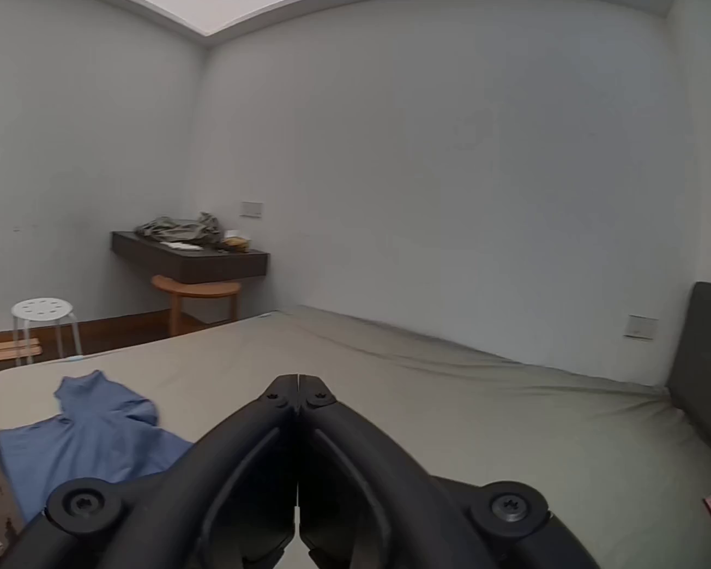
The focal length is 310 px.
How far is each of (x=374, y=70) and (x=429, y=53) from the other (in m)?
0.313

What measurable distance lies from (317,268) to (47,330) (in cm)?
182.6

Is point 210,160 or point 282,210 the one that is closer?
point 282,210

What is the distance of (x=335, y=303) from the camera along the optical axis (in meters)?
1.652

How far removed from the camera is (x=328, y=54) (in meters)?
1.469

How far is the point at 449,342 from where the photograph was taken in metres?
1.417

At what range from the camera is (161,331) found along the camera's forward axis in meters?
2.017

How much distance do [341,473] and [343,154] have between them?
162.8cm

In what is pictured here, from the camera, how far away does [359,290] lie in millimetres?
1586

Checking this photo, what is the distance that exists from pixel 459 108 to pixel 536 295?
0.913m

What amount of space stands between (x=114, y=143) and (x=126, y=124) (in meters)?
0.162

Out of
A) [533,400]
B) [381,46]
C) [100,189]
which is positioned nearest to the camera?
[533,400]

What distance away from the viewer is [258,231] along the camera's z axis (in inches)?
71.32

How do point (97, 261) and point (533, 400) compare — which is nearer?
point (533, 400)

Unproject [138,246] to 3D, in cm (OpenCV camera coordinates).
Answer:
(-123.0, -19.1, 146.0)

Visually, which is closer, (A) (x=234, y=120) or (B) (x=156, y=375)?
(B) (x=156, y=375)

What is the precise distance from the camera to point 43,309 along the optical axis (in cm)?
90.2

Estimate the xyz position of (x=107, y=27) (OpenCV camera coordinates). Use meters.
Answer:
(-1.571, -1.683, 1.059)

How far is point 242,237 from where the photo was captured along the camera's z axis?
1.715m

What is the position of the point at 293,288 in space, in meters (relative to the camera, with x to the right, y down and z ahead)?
(-0.357, 0.025, 1.755)

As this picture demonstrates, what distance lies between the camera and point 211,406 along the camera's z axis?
687mm

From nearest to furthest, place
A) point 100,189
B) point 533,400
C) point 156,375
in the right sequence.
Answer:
point 156,375 → point 533,400 → point 100,189

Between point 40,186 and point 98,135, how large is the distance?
520 millimetres
